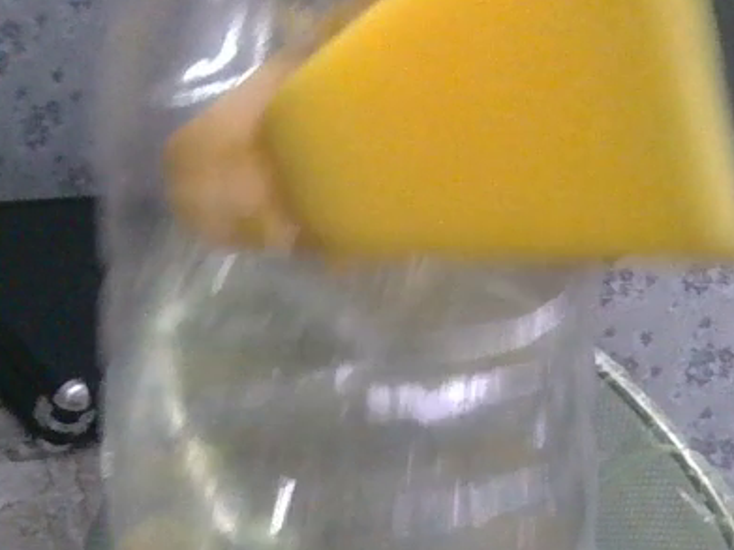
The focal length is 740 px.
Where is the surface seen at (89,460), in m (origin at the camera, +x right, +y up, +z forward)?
(-0.197, -0.132, 0.518)

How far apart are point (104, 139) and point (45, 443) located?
1.069 ft

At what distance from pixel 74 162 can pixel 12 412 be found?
28.7 cm

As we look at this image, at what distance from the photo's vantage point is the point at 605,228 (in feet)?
0.194

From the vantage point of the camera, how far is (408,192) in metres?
0.062

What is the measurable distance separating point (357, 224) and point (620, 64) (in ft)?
0.080

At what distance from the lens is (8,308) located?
507 mm

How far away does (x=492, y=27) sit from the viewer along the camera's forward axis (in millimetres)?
57

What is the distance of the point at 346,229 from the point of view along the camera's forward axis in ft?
0.212

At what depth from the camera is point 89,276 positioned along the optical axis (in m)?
0.577

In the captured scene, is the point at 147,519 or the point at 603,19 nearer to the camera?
the point at 603,19

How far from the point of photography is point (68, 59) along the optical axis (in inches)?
24.98

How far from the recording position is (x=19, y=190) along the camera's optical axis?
0.684 meters

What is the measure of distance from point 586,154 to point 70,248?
0.591 meters

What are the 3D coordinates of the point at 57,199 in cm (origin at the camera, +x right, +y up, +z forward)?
(-26.1, 6.2, 63.6)

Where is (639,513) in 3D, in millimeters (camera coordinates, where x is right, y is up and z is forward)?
(131, -114, 341)

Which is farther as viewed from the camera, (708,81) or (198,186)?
(198,186)

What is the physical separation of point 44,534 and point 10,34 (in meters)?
0.373

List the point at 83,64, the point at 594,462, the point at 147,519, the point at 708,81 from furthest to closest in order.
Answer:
the point at 83,64 > the point at 594,462 > the point at 147,519 > the point at 708,81

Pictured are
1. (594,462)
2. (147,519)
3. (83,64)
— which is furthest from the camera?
(83,64)

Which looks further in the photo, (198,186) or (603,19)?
(198,186)

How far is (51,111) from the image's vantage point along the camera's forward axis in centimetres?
65.7

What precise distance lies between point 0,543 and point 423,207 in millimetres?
470
